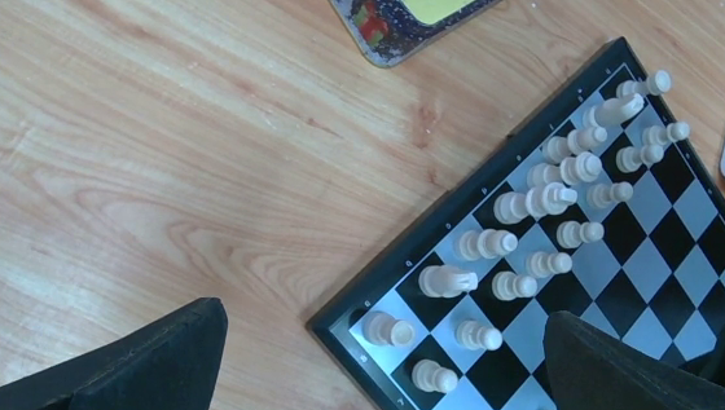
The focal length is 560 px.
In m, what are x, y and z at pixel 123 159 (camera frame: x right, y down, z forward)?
(-0.112, -0.021, 0.269)

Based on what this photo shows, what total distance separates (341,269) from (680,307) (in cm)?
23.4

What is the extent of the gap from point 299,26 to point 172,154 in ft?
0.32

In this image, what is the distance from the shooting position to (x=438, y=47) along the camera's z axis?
13.27 inches

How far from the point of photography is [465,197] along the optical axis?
1.023 ft

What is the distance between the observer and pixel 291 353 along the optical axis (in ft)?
0.93

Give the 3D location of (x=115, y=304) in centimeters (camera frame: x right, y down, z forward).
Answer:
(-11.4, 4.6, 25.9)

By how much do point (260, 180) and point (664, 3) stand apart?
0.33 metres

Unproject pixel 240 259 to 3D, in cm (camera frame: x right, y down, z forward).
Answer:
(-6.1, 2.8, 28.1)

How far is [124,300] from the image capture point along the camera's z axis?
26.1 cm

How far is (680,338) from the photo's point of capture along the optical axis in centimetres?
35.5

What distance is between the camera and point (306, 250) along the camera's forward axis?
0.29m

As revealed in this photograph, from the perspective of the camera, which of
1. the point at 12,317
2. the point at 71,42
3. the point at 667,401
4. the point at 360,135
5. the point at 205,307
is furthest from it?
the point at 360,135

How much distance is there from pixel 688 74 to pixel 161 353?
430 millimetres

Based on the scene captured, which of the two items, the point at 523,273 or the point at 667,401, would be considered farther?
the point at 523,273

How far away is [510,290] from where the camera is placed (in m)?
0.30

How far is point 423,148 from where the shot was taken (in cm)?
32.5

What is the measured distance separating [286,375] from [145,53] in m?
0.17

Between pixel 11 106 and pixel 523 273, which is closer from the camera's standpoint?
pixel 11 106

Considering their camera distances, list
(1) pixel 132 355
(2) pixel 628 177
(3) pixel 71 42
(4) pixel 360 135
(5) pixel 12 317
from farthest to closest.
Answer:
(2) pixel 628 177 > (4) pixel 360 135 > (3) pixel 71 42 > (5) pixel 12 317 > (1) pixel 132 355

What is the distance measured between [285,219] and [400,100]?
0.317ft

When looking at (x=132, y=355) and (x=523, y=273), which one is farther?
(x=523, y=273)

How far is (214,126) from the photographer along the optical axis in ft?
0.94
